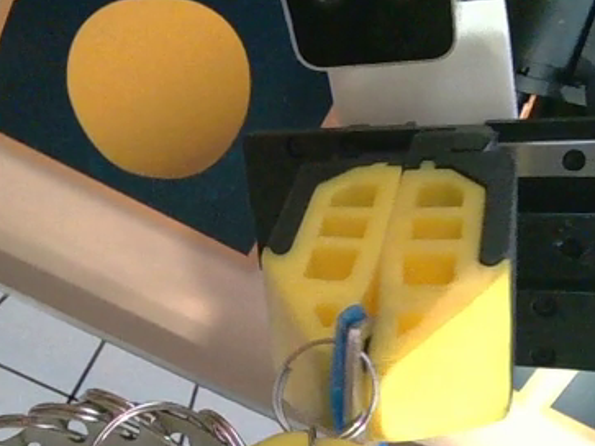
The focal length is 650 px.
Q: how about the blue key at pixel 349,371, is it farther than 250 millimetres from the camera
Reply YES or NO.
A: NO
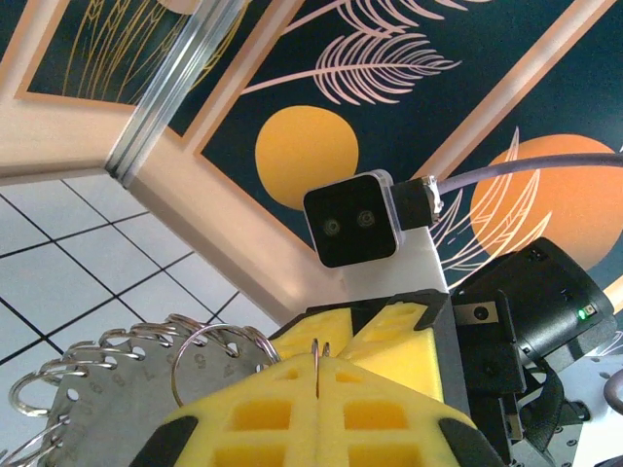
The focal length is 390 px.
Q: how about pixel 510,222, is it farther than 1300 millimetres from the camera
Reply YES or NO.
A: NO
